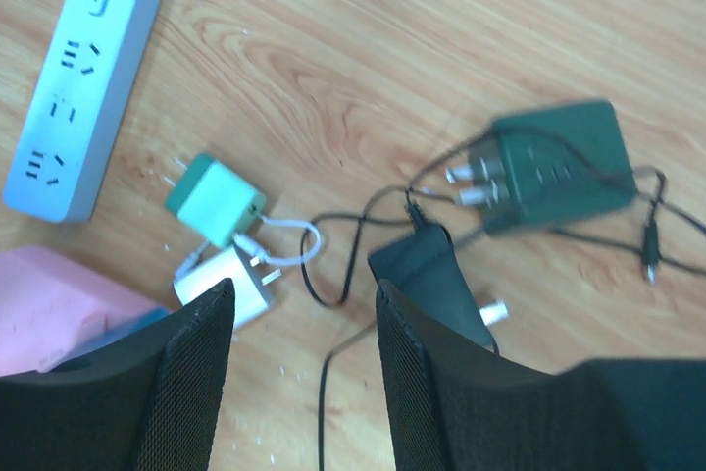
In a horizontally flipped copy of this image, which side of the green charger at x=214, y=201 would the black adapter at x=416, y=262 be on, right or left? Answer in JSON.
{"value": "left"}
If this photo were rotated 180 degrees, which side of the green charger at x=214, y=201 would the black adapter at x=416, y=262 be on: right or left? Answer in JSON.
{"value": "left"}
